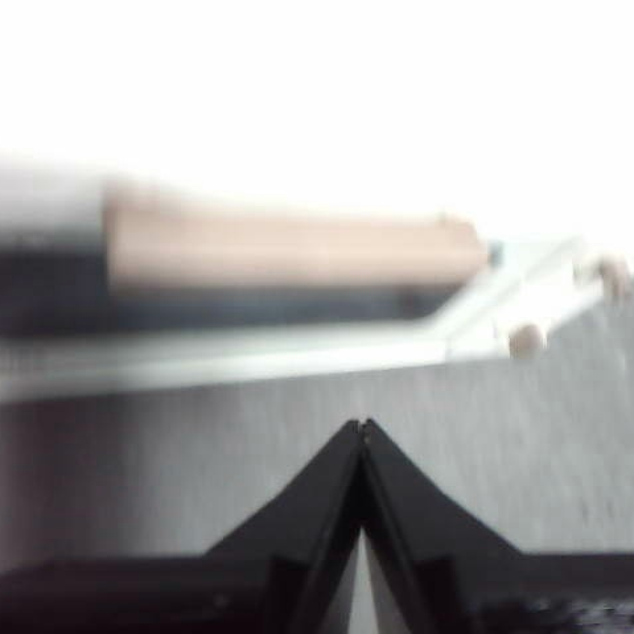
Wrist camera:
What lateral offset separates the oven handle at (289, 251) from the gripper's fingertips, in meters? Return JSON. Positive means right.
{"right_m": -0.024}
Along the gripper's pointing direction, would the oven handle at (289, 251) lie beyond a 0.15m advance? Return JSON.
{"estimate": false}
